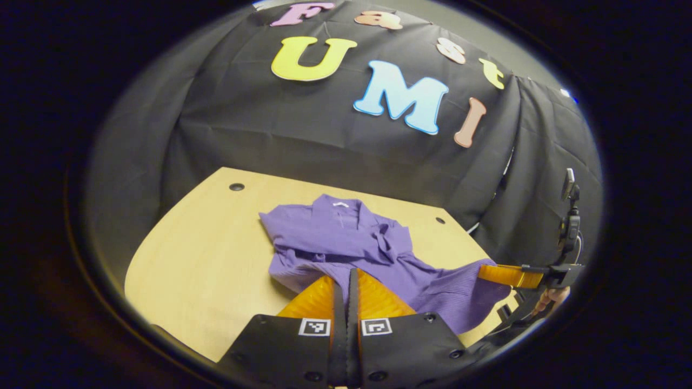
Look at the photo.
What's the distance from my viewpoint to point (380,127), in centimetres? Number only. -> 66.2
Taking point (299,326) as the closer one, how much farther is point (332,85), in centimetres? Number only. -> 51.7
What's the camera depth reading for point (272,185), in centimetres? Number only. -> 64.0
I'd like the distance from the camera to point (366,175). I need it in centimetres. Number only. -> 78.0
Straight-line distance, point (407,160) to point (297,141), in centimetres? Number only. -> 50.6
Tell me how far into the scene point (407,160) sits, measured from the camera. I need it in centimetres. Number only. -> 74.9
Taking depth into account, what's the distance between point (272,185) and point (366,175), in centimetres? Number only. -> 41.7
